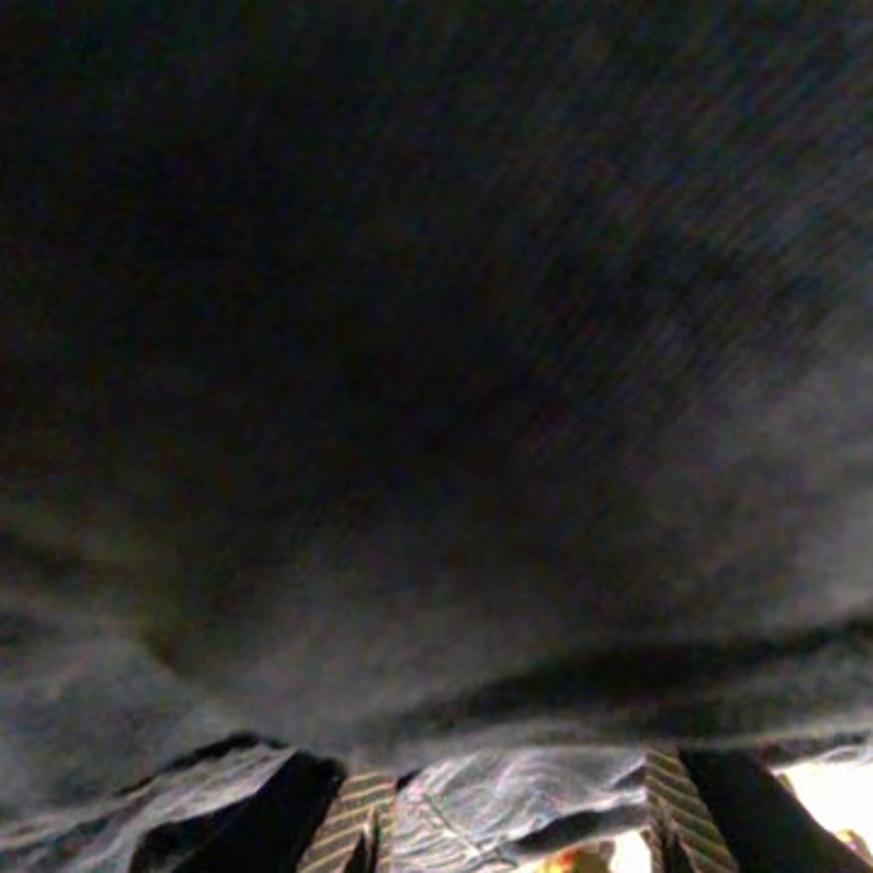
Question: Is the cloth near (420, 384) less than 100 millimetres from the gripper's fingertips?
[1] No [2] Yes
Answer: [2] Yes

